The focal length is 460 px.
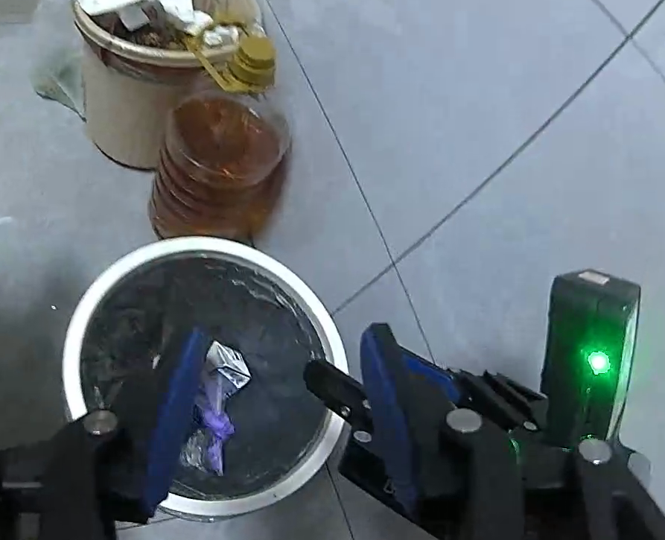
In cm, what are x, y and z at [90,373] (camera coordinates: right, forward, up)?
(-20.0, 34.1, -9.3)

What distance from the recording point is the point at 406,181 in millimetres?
413

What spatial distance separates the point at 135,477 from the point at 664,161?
0.289m

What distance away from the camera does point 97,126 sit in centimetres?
63.9

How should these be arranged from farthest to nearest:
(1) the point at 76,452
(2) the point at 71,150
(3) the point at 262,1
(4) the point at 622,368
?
(2) the point at 71,150
(3) the point at 262,1
(4) the point at 622,368
(1) the point at 76,452

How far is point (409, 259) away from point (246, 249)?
0.154 m

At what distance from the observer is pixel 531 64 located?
277 millimetres

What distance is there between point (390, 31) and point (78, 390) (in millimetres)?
416

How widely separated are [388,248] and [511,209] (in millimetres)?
155

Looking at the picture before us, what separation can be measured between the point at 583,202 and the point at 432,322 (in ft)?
0.611

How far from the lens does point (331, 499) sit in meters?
0.619

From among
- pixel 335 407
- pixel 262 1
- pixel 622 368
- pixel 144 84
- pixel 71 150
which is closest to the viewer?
pixel 622 368

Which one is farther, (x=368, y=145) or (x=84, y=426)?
(x=368, y=145)

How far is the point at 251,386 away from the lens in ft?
1.701

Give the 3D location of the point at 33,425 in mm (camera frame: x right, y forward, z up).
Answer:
(-380, 482, -219)

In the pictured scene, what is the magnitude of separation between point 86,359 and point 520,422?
12.58 inches

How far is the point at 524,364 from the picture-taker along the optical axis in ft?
1.087

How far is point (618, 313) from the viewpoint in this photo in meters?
0.125

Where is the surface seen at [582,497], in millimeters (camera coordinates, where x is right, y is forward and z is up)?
(44, 63, -40)

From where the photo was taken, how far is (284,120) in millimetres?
585

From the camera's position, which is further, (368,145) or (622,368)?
(368,145)

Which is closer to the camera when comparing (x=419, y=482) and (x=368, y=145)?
(x=419, y=482)

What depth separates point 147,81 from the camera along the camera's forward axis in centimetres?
51.2
